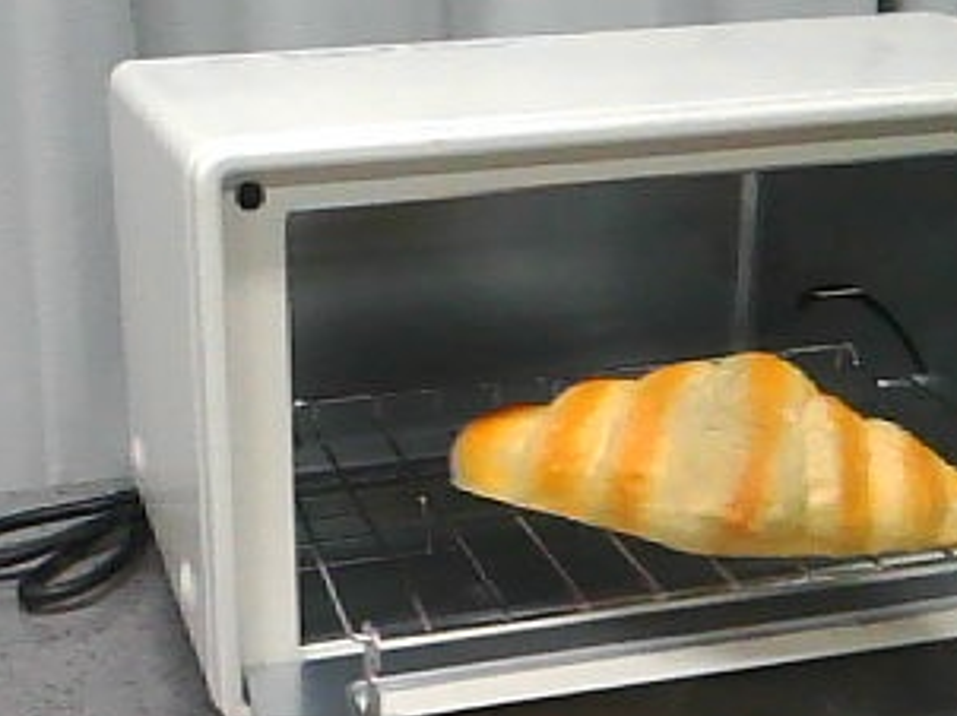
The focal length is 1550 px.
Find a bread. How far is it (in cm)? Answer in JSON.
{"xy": [720, 454], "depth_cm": 44.4}
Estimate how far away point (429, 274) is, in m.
0.661
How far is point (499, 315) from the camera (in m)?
0.674
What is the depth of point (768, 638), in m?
0.484
